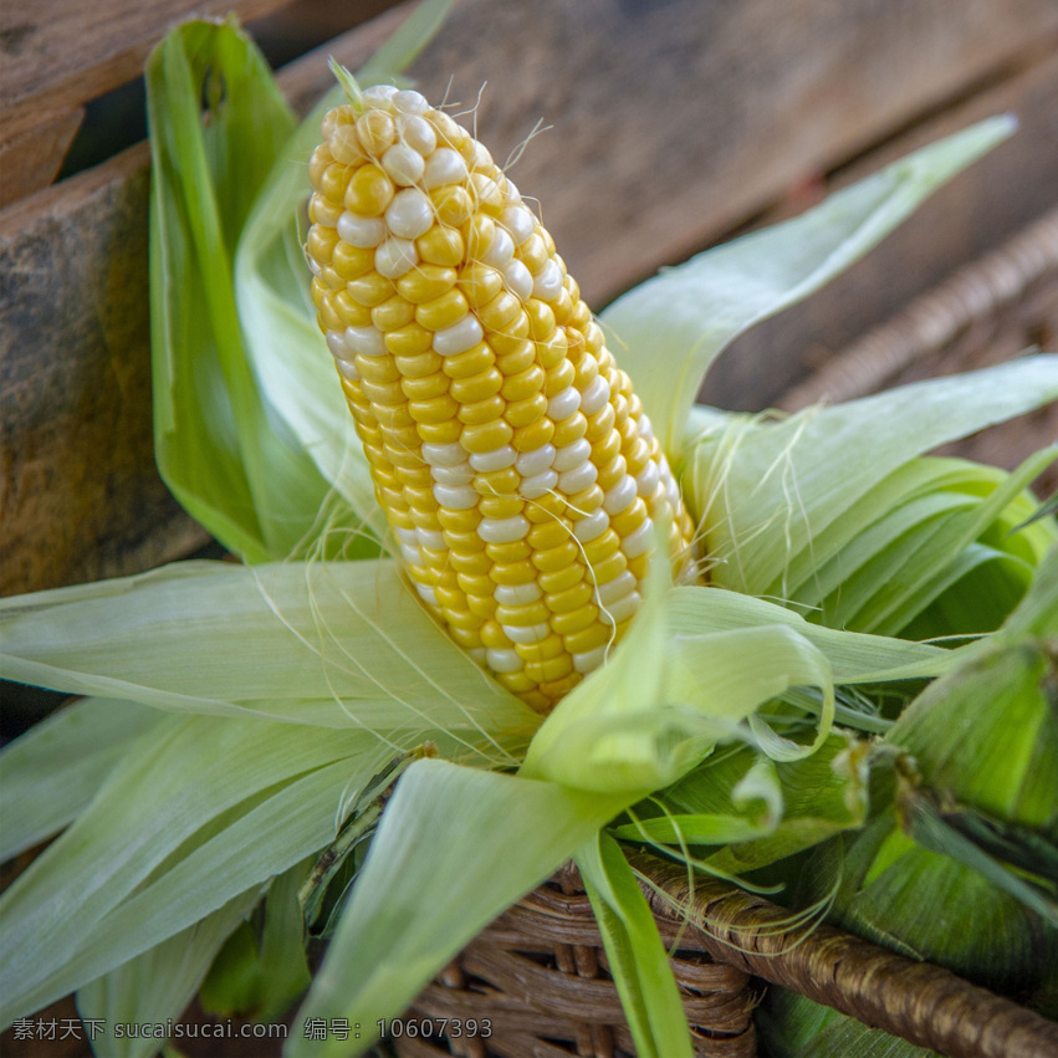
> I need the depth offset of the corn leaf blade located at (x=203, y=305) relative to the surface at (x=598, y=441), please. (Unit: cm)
approximately 5.8 cm
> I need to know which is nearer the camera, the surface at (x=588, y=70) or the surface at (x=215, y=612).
the surface at (x=215, y=612)
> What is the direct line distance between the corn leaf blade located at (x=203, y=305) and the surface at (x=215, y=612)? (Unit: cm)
approximately 8.7 cm
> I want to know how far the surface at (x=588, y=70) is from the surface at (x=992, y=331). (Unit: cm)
approximately 15.1 cm
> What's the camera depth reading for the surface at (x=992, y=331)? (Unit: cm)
approximately 57.2 cm
